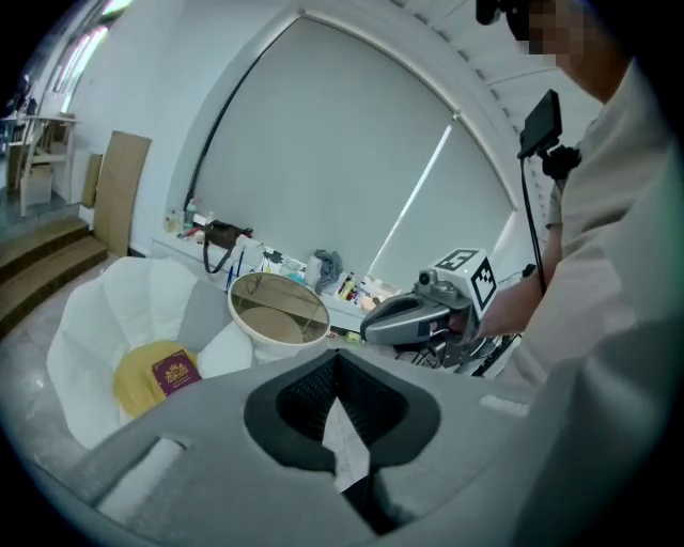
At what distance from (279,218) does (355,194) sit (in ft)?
2.150

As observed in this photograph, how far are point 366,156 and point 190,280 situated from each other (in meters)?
1.482

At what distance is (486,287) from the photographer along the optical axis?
17.1cm

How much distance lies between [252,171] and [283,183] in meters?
0.271

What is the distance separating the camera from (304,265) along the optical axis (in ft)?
4.609

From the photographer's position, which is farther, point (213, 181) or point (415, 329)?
point (213, 181)

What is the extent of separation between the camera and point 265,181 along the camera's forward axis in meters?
1.105

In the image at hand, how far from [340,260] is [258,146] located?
3.697ft

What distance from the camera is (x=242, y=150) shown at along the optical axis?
0.970 metres

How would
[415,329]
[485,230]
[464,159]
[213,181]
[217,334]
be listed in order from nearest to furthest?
[415,329], [217,334], [213,181], [464,159], [485,230]

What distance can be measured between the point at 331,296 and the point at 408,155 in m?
1.457

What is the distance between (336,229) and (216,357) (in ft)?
3.934

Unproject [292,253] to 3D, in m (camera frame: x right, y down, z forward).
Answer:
(-0.430, -0.148, 1.365)

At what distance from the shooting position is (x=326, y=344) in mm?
1408

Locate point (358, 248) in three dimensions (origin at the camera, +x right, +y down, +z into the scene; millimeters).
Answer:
(152, -205, 1456)

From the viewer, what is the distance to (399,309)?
0.720ft

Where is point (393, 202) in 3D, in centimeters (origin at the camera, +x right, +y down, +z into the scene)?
(46.9, -61.8, 135.7)

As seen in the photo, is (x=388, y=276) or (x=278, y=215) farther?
(x=388, y=276)

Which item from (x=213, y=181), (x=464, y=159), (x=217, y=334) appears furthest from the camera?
(x=464, y=159)

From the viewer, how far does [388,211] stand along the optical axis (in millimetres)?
1377

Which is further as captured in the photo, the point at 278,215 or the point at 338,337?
the point at 338,337

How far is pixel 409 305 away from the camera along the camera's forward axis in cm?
21.5

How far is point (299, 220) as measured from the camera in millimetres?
1272
